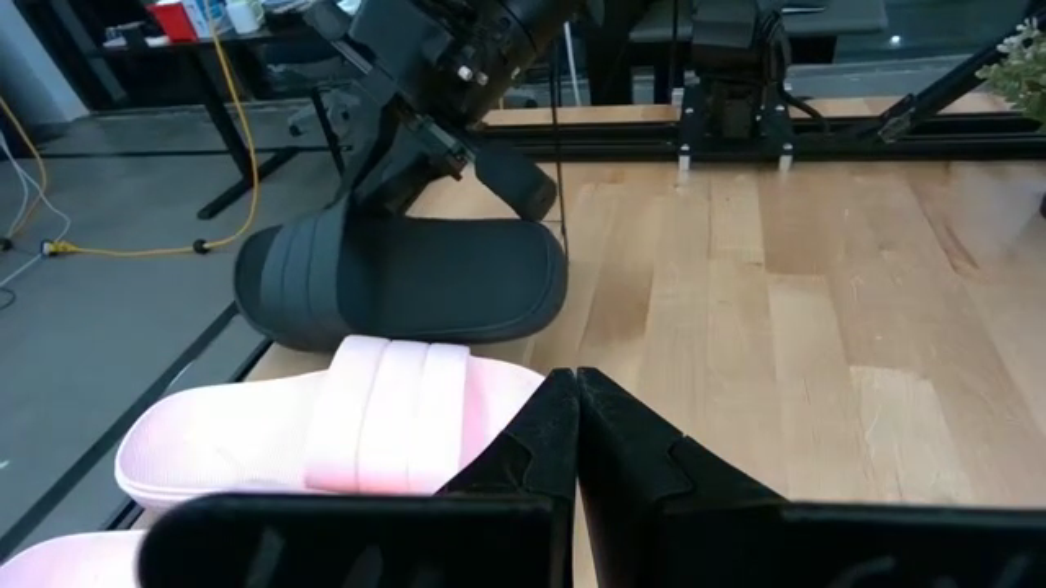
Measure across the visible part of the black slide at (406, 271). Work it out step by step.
Physical size ≈ 22.9 cm
Edges: (234, 280), (567, 264)
Apparent size = √((567 − 234)² + (280 − 264)²) = 333 px
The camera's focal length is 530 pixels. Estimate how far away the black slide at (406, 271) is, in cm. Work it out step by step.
Distance = focal length × physical size / apparent size = 530 × 22.9 / 333 = 36.4 cm
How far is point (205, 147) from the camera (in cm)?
357.7
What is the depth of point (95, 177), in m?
3.465
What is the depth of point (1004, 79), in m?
0.414
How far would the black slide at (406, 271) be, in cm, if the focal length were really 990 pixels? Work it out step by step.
Distance = focal length × physical size / apparent size = 990 × 22.9 / 333 = 68.1 cm
